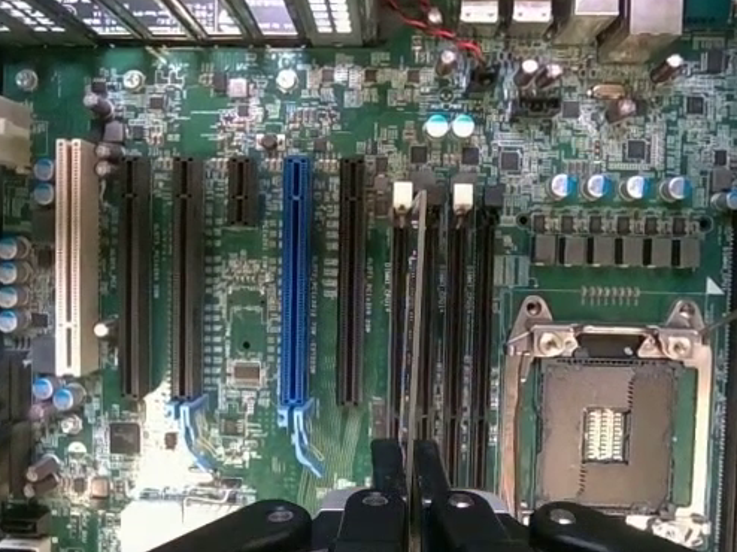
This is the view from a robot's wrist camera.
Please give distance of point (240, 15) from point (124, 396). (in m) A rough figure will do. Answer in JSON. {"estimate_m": 0.14}
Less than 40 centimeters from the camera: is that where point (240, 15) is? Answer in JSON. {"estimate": true}
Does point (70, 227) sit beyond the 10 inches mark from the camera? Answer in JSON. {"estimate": false}
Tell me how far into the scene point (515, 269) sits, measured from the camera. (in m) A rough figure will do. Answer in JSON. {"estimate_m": 0.22}
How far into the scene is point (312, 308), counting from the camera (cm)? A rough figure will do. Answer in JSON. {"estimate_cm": 22}
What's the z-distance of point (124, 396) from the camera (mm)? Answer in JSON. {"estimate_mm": 213}
